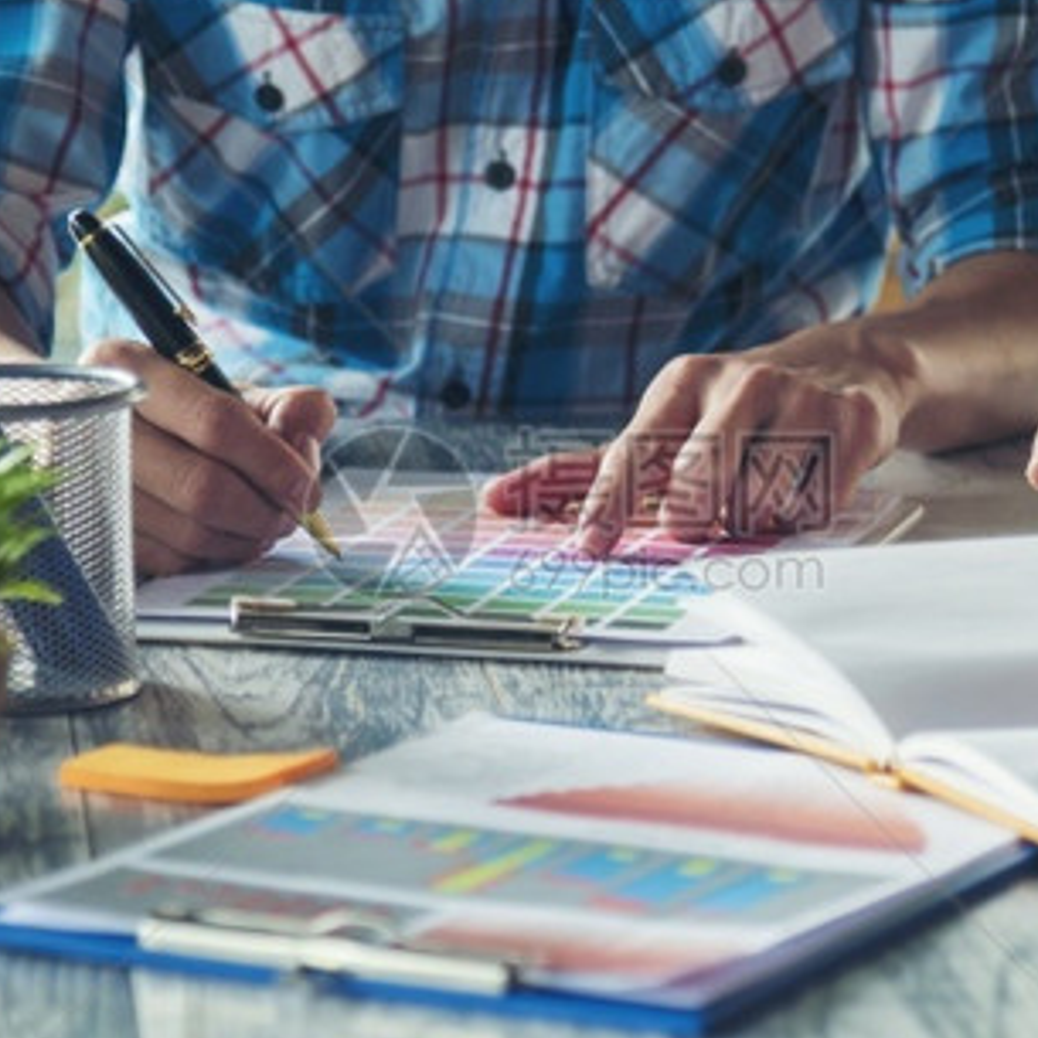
In this picture, how far from the camera is the black pen near (165, 325)? A rough figure will do. Spell it out. one hundred eighty-six centimetres
For this image, determine the depth of the open notebook. A rough figure will do. Spell it out. one hundred fifty-four centimetres
Report the depth value at the metal mesh pencil cup. A rough figure will do. Spell it out. one hundred sixty centimetres
From where this photo was taken, how far away is the blue clipboard near (484, 975)? A rough figure will do. Spell it out. one hundred thirty-two centimetres
What distance is the clipboard near (525, 879) from the camera at? A rough figure will do. Spell it out. one hundred forty centimetres
Say which is nearer to the lens: point (277, 304) or point (501, 631). point (501, 631)
how far past point (835, 726) is point (849, 216), depth-wise
A rough figure will do. Spell it out. eighty-one centimetres
What's the straight distance from point (501, 631) over to the clipboard near (525, 879)? A rough figure will do. Spell it out. twenty-eight centimetres
